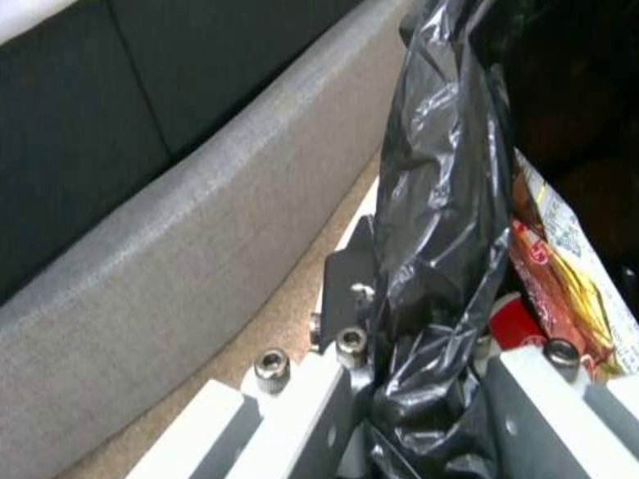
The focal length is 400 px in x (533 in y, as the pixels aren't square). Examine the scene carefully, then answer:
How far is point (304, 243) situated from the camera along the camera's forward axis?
52.7cm

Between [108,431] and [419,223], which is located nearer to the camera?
[419,223]

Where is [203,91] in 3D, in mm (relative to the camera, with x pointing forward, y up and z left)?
(371, 103, 107)

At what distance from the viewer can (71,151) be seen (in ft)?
1.01

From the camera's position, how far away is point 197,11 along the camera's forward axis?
0.34 metres

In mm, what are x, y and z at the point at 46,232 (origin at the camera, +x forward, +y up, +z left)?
(317, 4, 214)

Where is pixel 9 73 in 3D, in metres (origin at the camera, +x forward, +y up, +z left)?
(0.261, 0.081, 0.200)

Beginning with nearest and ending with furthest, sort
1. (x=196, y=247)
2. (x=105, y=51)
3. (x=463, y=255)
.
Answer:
1. (x=463, y=255)
2. (x=105, y=51)
3. (x=196, y=247)

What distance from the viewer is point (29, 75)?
26.9 centimetres

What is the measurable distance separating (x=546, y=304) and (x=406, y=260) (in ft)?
0.36

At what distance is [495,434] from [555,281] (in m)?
0.10

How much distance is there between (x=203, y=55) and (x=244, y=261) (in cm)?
16.7

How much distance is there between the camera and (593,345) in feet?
0.55

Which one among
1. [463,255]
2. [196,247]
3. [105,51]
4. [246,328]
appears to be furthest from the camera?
[246,328]

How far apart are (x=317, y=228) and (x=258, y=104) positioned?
0.17m

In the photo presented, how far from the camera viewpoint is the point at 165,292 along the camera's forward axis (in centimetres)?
38.6

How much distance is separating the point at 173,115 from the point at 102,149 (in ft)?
0.20

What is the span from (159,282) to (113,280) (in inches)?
1.60

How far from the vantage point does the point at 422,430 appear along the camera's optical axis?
0.10 m

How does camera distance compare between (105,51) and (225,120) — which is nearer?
(105,51)

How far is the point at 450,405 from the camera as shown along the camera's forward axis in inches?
3.66

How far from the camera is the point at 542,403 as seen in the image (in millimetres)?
78

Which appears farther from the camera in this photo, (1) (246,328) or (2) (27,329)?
(1) (246,328)
